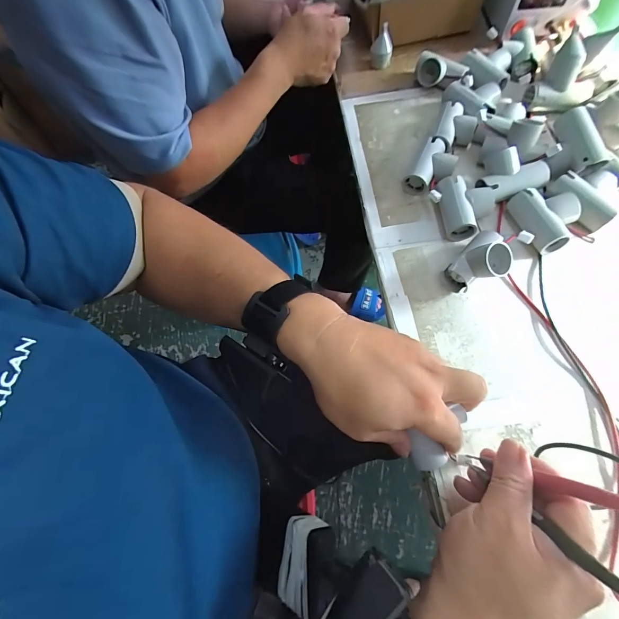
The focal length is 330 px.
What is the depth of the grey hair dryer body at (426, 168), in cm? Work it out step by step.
Edge pixels: (446, 140), (406, 190)
True size ≈ 8.3 cm
Apparent size = √((446 − 406)² + (190 − 140)²) = 64 px
Distance = focal length × true size ÷ apparent size = 330 × 8.3 ÷ 64 = 42.8 cm
